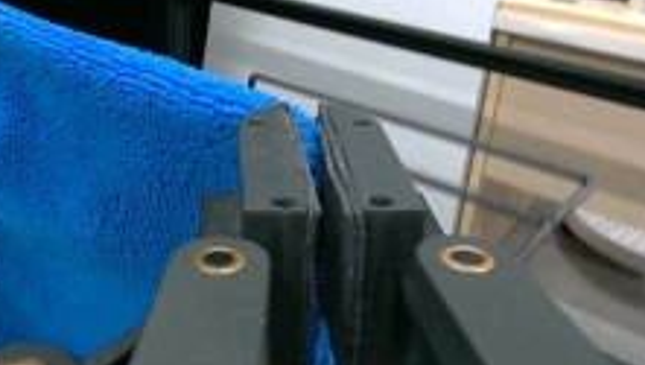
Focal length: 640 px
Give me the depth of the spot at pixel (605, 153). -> 4.6 ft
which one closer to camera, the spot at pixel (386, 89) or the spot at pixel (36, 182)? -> The spot at pixel (36, 182)
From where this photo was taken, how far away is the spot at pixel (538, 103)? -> 4.8 ft
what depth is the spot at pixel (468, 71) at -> 4.8 ft
